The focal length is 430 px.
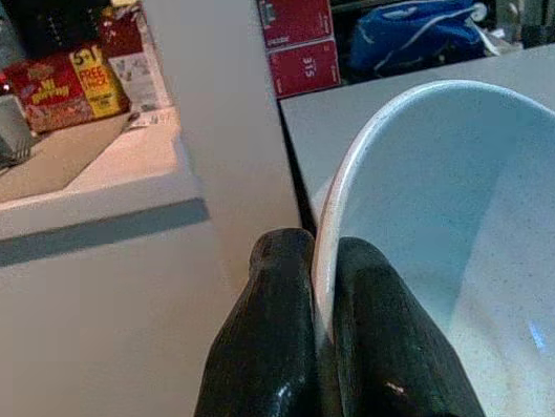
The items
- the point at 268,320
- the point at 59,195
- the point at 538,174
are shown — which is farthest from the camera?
the point at 59,195

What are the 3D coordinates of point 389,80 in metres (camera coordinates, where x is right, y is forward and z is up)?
(0.219, 0.833, 0.250)

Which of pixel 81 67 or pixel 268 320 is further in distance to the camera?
pixel 81 67

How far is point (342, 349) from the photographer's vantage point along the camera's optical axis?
68 mm

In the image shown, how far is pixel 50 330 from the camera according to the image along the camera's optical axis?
1.738 feet

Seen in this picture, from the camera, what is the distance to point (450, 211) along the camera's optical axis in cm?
15.2

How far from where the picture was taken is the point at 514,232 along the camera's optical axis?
0.157m

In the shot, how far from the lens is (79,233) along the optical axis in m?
0.469

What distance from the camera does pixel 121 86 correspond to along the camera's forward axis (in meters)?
0.740

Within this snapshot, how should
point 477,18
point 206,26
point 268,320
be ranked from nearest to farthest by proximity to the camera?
point 268,320
point 206,26
point 477,18

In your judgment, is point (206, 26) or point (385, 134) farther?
point (206, 26)

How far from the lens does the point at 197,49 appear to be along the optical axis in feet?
1.119

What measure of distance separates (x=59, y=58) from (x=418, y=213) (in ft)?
2.466

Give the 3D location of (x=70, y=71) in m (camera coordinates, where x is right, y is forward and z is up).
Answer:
(-0.349, 0.726, 0.230)

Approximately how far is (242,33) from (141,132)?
12.19 inches

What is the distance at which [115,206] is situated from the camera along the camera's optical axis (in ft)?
1.442

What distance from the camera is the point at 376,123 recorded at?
3.76 inches

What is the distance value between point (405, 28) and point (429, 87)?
2.969ft

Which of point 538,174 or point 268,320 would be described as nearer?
point 268,320

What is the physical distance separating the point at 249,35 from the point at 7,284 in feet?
1.317

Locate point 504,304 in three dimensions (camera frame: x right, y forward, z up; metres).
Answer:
(0.083, 0.155, -0.035)

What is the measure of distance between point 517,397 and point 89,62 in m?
0.765

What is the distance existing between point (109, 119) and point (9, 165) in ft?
0.629
